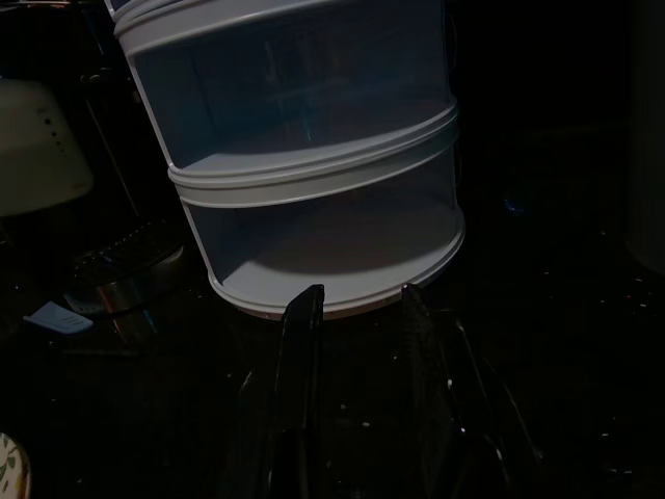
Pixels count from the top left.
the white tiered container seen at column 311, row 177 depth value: 25.2 cm.
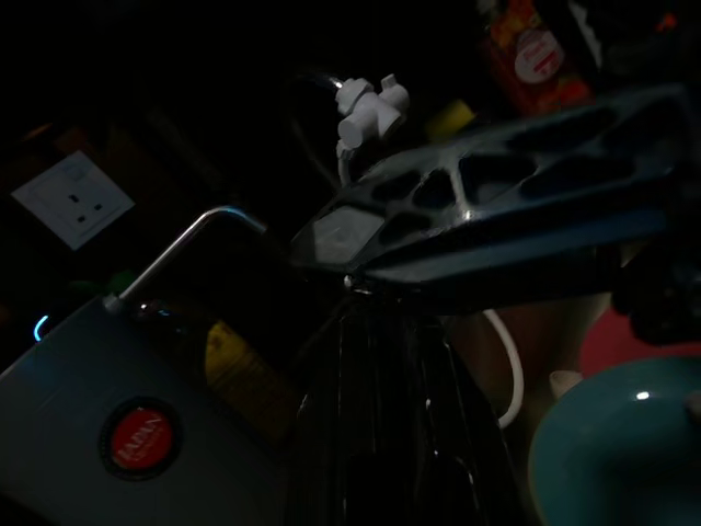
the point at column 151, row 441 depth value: 26.4 cm.
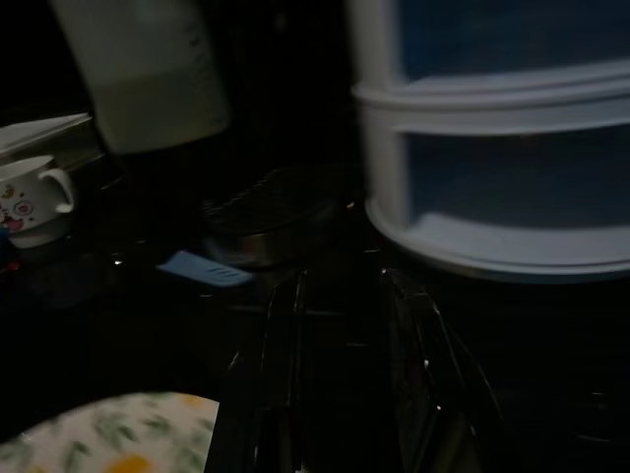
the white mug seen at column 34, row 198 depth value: 40.9 cm.
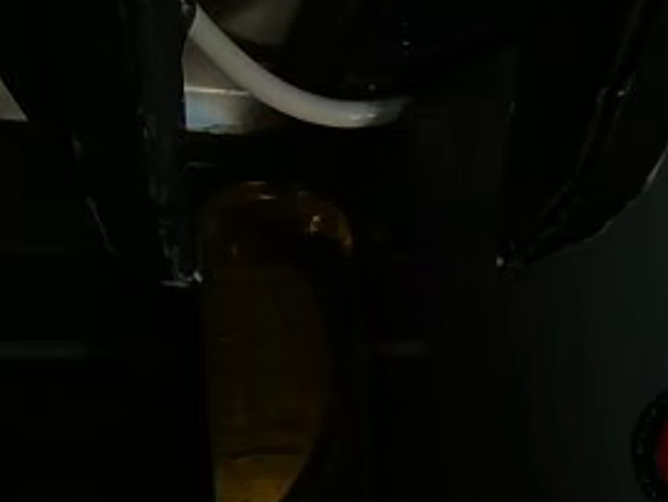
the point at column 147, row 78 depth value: 8.0 cm.
